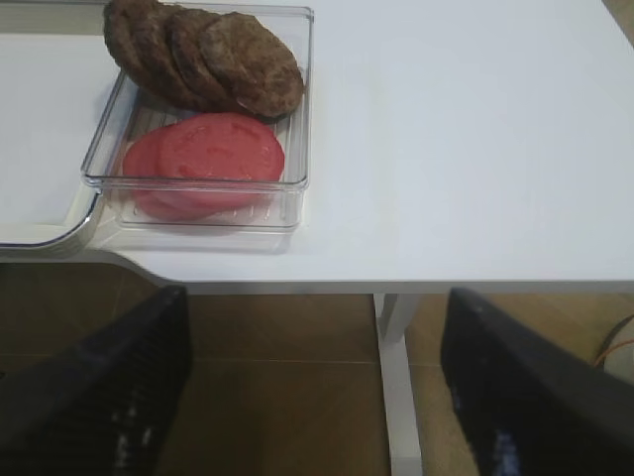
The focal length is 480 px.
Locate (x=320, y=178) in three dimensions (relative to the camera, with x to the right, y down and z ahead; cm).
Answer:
(0.0, -3.3, 35.4)

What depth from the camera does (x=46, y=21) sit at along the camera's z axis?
1.423 feet

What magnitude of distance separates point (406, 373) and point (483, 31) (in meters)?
0.862

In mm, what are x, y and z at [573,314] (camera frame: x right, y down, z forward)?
(652, 237, 1256)

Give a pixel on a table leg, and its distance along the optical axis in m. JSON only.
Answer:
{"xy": [396, 376], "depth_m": 1.136}

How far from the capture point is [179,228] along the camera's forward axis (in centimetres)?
32.0

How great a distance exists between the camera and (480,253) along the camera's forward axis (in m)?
0.320

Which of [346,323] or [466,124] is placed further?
[346,323]

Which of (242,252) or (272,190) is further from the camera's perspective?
(242,252)

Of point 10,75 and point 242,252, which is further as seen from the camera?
point 10,75

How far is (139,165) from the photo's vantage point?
0.316m

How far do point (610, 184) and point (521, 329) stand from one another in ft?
1.053

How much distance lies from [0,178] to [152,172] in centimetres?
11.7

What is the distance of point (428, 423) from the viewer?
1.088m

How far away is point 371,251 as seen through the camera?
318mm

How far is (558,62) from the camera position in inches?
17.56

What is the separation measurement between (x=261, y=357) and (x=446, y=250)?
941 mm

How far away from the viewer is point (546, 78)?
0.431 meters
